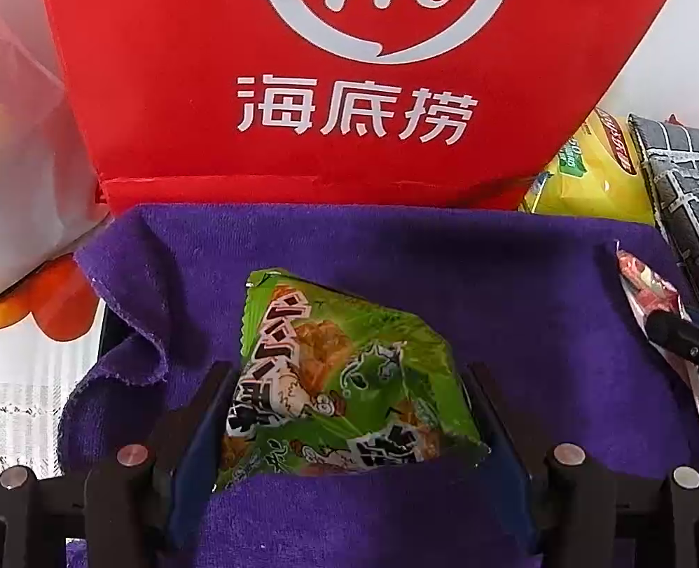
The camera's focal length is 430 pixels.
What is the distance between the purple towel seen at 392,251 and the green snack packet seen at 343,370, measured point to point? In centimeters, please.

13.0 centimetres.

The purple towel seen at 392,251 farther than point 5,108 by? In centimeters, please.

8.9 centimetres.

Is point 327,372 nearer to the point the photo was taken from than point 426,298?

Yes.

Distance of point 82,86 from camera < 20 centimetres?

Yes.

How far would I have to move to get from point 239,384 to point 232,440 in a straight line? In centimeters, please.

1.4 centimetres.

